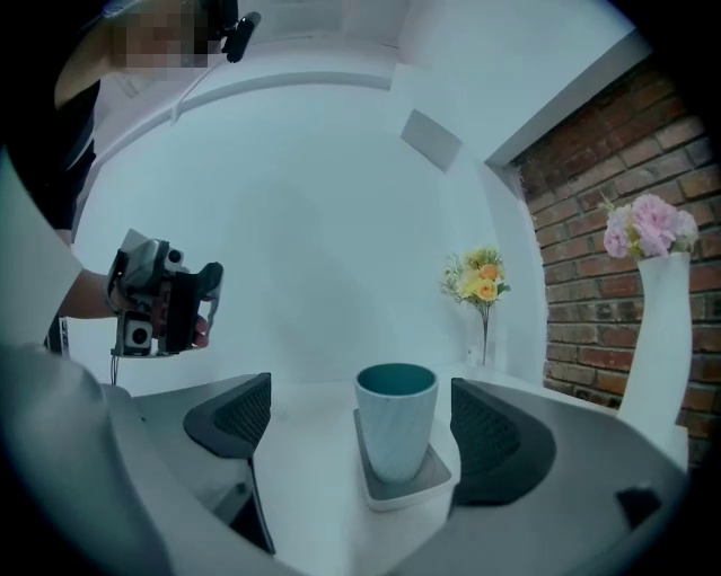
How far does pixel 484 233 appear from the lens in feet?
1.370

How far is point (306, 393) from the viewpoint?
0.364m

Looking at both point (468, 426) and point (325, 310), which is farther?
point (325, 310)

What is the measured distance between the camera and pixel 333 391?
381 millimetres

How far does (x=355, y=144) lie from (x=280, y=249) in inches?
18.24

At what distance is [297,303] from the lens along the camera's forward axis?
432mm

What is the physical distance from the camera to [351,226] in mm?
475

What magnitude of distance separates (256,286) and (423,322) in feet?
1.584

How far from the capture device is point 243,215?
42.8cm

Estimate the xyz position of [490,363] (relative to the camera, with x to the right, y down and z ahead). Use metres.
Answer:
(0.318, 0.185, 0.338)

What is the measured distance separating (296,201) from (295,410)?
0.539 m

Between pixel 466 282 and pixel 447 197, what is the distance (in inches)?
15.96

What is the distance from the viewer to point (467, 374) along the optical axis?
38.7cm

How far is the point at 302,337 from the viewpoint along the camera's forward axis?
42.6 centimetres

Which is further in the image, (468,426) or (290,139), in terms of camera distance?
(290,139)

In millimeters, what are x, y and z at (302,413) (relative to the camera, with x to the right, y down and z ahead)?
(-116, 253, 289)

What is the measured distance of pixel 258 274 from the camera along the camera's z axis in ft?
1.386

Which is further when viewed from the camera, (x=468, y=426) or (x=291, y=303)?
(x=291, y=303)

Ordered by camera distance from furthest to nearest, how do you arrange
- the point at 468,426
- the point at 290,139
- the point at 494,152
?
the point at 290,139
the point at 494,152
the point at 468,426

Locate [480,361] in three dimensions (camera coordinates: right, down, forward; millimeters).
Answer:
(283, 174, 337)

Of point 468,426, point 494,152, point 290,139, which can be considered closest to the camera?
point 468,426

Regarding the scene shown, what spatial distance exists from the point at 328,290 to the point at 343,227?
0.609ft

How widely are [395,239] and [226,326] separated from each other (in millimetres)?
546
